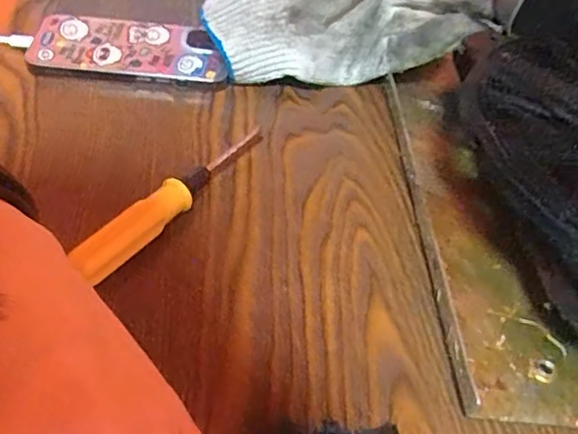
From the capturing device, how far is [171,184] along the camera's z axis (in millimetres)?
295

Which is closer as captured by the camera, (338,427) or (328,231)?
(338,427)

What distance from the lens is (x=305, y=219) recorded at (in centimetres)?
32.4

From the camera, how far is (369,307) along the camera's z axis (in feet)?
0.945

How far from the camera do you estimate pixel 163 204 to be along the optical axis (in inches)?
11.58

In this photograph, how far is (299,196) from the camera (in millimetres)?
334

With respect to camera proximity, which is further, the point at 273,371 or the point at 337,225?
the point at 337,225

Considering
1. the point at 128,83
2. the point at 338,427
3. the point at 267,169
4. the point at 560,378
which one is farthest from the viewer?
the point at 128,83

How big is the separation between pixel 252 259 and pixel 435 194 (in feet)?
0.386

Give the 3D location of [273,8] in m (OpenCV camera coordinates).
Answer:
(-0.012, -0.139, 0.387)

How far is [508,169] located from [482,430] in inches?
6.13

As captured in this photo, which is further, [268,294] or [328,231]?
[328,231]

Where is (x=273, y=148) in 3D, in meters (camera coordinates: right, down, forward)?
(-0.011, -0.044, 0.364)

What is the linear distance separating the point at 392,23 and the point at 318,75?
0.191 feet

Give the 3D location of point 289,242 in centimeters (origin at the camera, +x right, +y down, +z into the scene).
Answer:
(0.0, 1.4, 30.9)

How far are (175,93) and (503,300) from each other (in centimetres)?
24.6

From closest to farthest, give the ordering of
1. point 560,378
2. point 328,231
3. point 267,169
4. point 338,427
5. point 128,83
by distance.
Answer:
point 338,427 < point 560,378 < point 328,231 < point 267,169 < point 128,83

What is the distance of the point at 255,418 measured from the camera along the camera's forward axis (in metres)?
0.233

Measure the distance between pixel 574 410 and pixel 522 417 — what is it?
2.5 cm

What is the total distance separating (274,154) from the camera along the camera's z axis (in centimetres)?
36.0

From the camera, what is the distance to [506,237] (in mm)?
313

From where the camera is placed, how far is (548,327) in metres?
0.278
